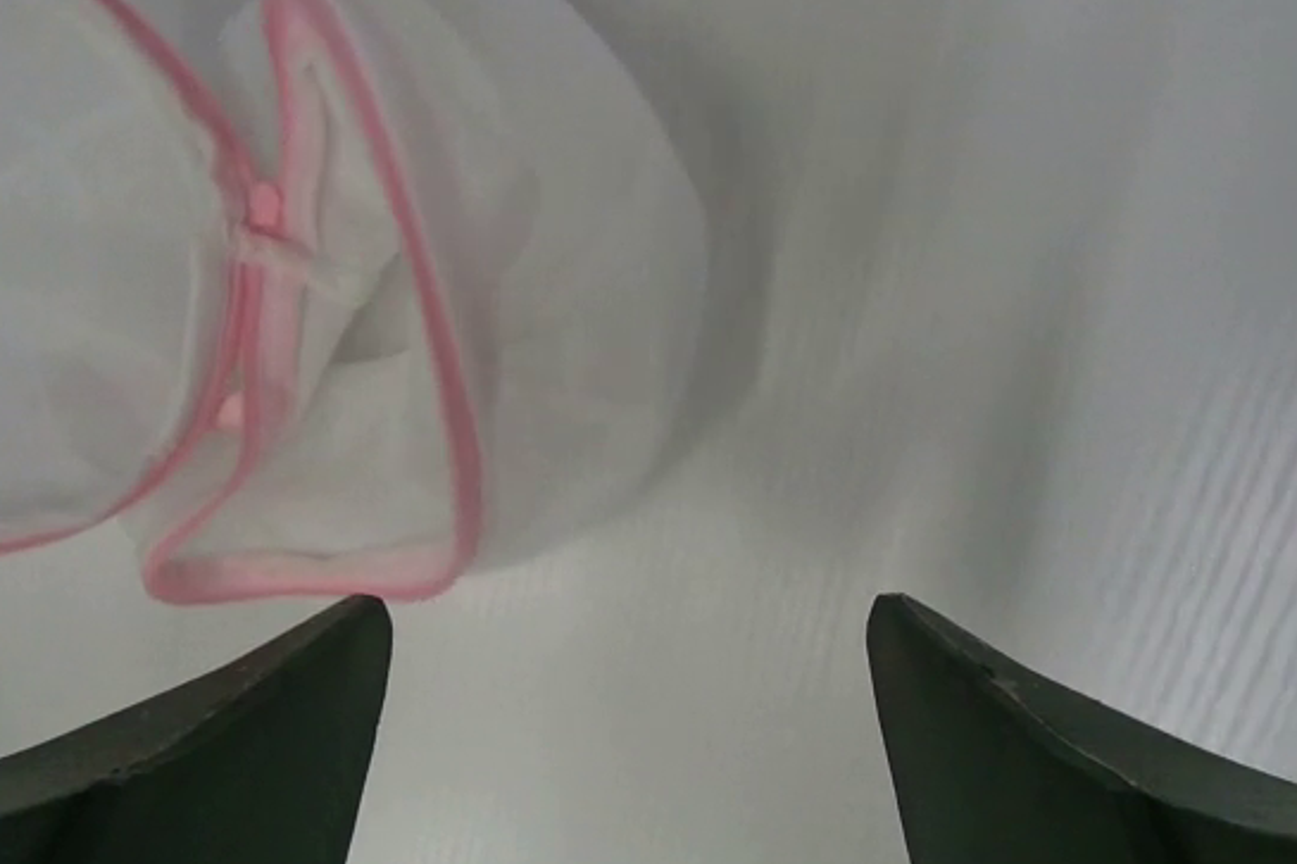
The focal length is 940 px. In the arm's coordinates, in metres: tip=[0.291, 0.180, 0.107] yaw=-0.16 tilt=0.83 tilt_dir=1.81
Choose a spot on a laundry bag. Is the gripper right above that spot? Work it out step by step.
Laundry bag: pixel (377, 351)
Going straight down, the gripper lands at: (772, 530)
Gap right in the picture ≈ -0.107 m
Gap up in the picture ≈ 0.044 m
Picture right, in the arm's axes = (cos(yaw), sin(yaw)) = (cos(-0.16), sin(-0.16)) = (0.987, -0.159)
Picture up, in the arm's axes = (-sin(yaw), cos(yaw)) = (0.159, 0.987)
Move = gap right × picture right + gap up × picture up = -0.107 × (0.987, -0.159) + 0.044 × (0.159, 0.987) = (-0.099, 0.060) m
Target = tip + move = (0.291, 0.180) + (-0.099, 0.060) = (0.192, 0.240) m
Distance to move = √((-0.099)² + 0.060²) = 0.116 m
Lined up (within 0.02 m)? 0.116 ≥ 0.02, so no
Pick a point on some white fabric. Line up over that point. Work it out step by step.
White fabric: pixel (1048, 172)
Going straight down, the gripper lands at: (772, 530)
Gap right in the picture ≈ 0.059 m
Gap up in the picture ≈ 0.082 m
Picture right, in the arm's axes = (cos(yaw), sin(yaw)) = (cos(-0.16), sin(-0.16)) = (0.987, -0.159)
Picture up, in the arm's axes = (-sin(yaw), cos(yaw)) = (0.159, 0.987)
Move = gap right × picture right + gap up × picture up = 0.059 × (0.987, -0.159) + 0.082 × (0.159, 0.987) = (0.071, 0.072) m
Target = tip + move = (0.291, 0.180) + (0.071, 0.072) = (0.362, 0.252) m
Distance to move = √(0.071² + 0.072²) = 0.101 m
Lined up to begin with (within 0.02 m)? 0.101 ≥ 0.02, so no
